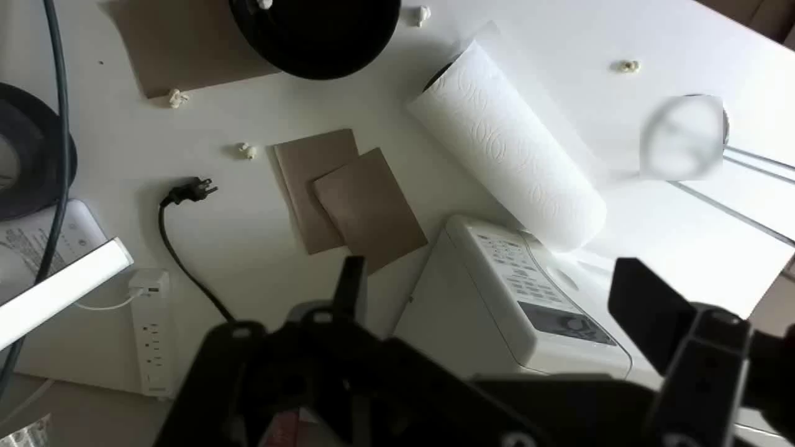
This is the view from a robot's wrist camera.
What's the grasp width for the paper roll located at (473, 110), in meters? around 0.099 m
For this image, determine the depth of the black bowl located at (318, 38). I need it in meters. around 0.537 m
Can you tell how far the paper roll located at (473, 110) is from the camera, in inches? around 20.3 in
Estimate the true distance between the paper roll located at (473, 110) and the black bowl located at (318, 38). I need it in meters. around 0.202 m
